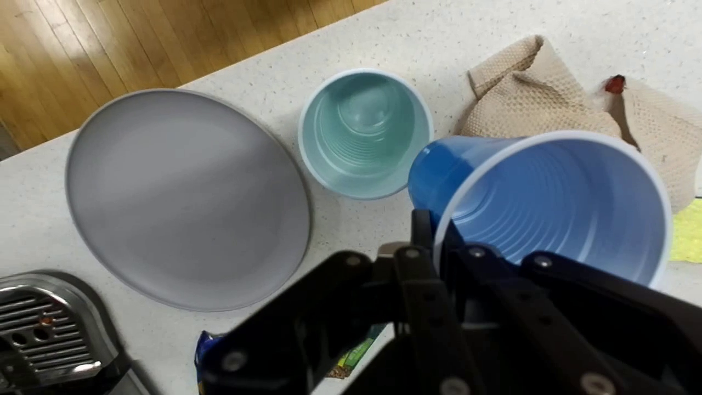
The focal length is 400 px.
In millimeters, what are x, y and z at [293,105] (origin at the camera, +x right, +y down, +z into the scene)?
(-59, -91, 394)

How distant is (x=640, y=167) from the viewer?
15.7 centimetres

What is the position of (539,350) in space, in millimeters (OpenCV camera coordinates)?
(36, 30, 79)

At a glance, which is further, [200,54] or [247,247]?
[200,54]

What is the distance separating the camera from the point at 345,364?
0.372ft

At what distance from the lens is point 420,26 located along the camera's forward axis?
360 millimetres

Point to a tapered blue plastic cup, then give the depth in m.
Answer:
(554,205), 0.216 m

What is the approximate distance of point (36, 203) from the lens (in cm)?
43.8

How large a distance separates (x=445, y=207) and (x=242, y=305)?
39.7 cm

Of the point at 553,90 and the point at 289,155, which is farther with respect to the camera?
the point at 289,155

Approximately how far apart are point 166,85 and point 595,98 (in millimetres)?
1087

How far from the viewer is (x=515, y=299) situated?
0.097 meters

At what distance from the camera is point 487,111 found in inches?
14.36

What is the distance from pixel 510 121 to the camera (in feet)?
1.189

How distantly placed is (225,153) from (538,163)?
11.79 inches

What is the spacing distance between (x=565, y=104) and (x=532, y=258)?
29.4 centimetres

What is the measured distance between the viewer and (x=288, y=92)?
389 millimetres

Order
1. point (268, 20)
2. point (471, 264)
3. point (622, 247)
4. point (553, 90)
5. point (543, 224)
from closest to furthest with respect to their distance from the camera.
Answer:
point (471, 264) → point (622, 247) → point (543, 224) → point (553, 90) → point (268, 20)
